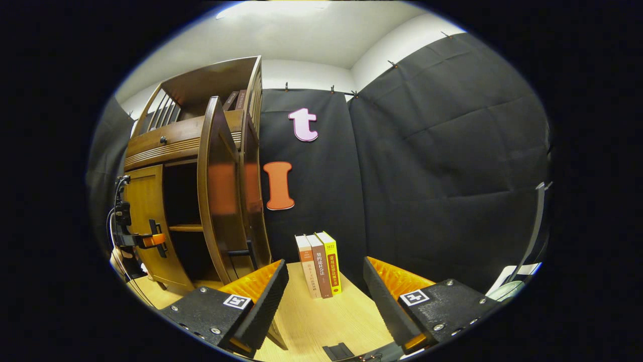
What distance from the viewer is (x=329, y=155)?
106.7cm

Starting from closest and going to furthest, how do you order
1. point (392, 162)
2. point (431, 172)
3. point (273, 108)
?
point (431, 172), point (392, 162), point (273, 108)

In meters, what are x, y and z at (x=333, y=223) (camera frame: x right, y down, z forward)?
(0.066, 0.288, 1.001)

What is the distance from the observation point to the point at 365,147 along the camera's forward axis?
108.4 centimetres

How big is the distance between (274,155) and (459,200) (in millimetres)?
1029

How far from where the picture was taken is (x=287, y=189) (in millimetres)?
952

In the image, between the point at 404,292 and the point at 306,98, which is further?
the point at 306,98

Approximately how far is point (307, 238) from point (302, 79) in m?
2.32

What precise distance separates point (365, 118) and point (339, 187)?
629 mm

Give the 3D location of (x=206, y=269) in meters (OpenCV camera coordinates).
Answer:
(-0.563, 0.464, 0.516)

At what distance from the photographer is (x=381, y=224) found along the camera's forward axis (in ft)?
3.08

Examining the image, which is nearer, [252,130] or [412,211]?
[252,130]

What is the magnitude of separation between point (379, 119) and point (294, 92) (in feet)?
2.38

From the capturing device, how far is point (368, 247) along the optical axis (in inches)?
40.39

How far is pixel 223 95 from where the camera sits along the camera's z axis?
68.0 centimetres

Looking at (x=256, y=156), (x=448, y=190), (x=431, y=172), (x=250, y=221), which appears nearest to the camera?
(x=250, y=221)

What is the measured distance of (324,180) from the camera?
3.374 feet

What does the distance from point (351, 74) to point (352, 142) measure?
2.08m

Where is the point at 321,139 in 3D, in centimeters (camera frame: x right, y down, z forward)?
(-1.3, -35.4, 107.1)

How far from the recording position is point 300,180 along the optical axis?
98.9 cm

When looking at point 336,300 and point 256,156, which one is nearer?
point 336,300

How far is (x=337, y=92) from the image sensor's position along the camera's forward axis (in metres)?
1.22

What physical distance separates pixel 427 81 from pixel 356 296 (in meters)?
1.13
